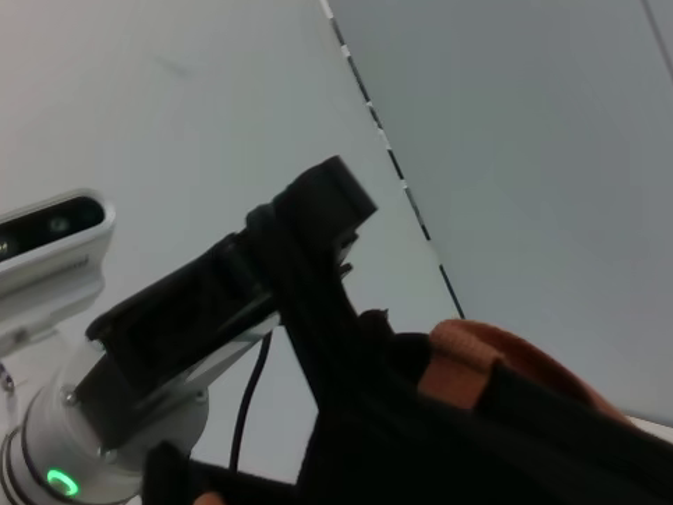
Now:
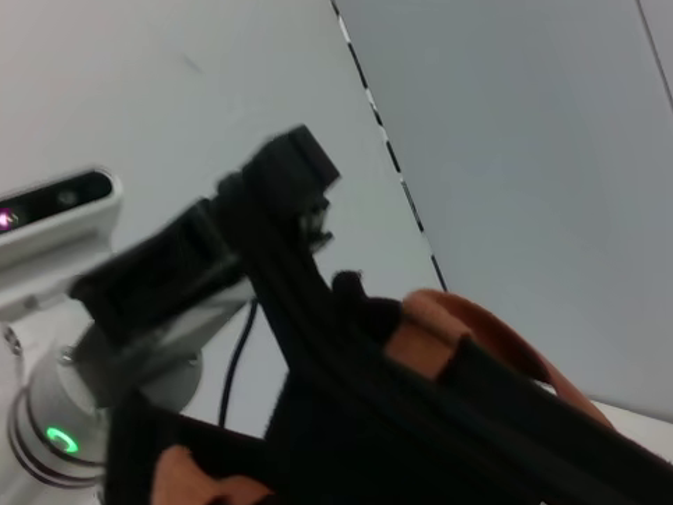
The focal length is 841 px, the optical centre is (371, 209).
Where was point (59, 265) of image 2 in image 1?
[50, 296]
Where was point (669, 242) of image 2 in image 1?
out of view
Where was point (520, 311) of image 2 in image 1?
[532, 318]
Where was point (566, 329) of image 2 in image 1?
[580, 335]
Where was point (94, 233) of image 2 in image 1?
[85, 261]
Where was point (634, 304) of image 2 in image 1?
[650, 306]
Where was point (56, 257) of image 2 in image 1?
[49, 286]
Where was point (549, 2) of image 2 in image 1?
[550, 0]
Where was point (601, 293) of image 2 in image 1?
[615, 296]
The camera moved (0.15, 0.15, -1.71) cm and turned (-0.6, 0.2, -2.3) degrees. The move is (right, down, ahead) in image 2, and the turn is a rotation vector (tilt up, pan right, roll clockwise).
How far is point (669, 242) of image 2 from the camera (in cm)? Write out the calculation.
Match in image 1: out of view, so can't triangulate
Depth ≈ 66.3 cm
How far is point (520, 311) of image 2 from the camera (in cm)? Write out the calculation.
Match in image 1: (532, 318)
Lens distortion: small
Without the rotation = (532, 318) rotated by (0.6, -0.2, 2.3) degrees = (524, 315)
Parallax in x = 524 - 520 = 4 px, too small to triangulate
Depth ≈ 87.5 cm
